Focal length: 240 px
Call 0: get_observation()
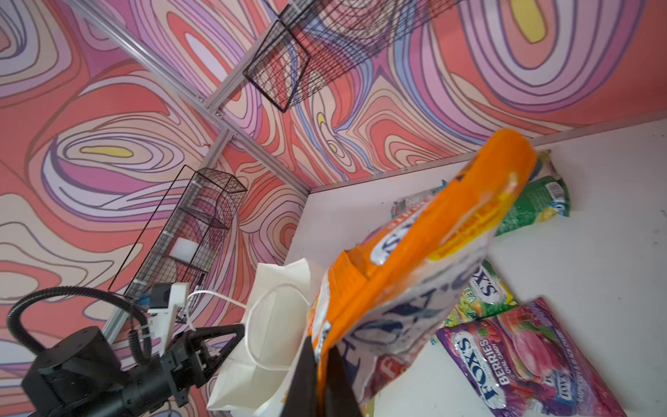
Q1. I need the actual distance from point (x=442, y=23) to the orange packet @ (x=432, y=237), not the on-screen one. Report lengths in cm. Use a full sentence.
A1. The straight-line distance between point (x=442, y=23) and the orange packet @ (x=432, y=237) is 48.5 cm.

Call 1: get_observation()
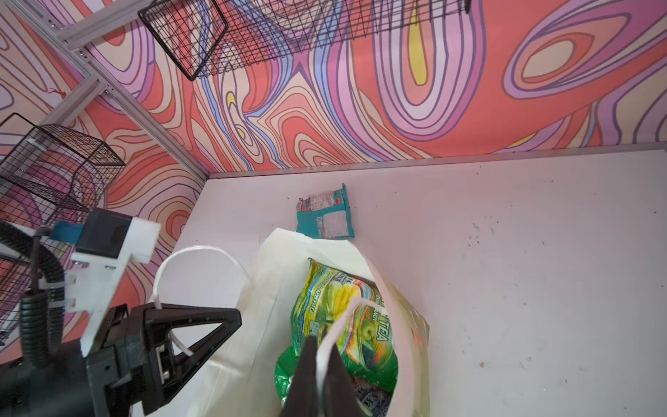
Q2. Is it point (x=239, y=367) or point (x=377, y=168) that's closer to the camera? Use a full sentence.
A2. Looking at point (x=239, y=367) and point (x=377, y=168), the camera sits closer to point (x=239, y=367).

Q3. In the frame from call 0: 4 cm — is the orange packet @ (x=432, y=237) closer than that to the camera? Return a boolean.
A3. false

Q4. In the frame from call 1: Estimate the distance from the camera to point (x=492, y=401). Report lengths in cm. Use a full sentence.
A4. From where the picture was taken, point (x=492, y=401) is about 36.9 cm away.

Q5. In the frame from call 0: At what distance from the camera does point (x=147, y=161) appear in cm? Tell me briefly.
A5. Looking through the camera, point (x=147, y=161) is about 63.9 cm away.

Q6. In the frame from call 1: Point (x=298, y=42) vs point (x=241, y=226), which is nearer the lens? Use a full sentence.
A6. In the depth comparison of point (x=298, y=42) and point (x=241, y=226), the closer one is point (x=298, y=42).

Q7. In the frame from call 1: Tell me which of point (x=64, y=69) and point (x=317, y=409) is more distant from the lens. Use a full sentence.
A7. From the camera's viewpoint, the farther of point (x=64, y=69) and point (x=317, y=409) is point (x=64, y=69).

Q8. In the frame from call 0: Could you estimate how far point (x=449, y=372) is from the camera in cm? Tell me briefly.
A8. The distance from the camera to point (x=449, y=372) is 41.1 cm.

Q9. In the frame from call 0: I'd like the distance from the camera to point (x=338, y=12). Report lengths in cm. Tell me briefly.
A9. By my estimate, point (x=338, y=12) is 45.1 cm from the camera.

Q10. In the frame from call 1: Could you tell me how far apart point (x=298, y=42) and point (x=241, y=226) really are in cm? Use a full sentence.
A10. The direct distance between point (x=298, y=42) and point (x=241, y=226) works out to 45.9 cm.

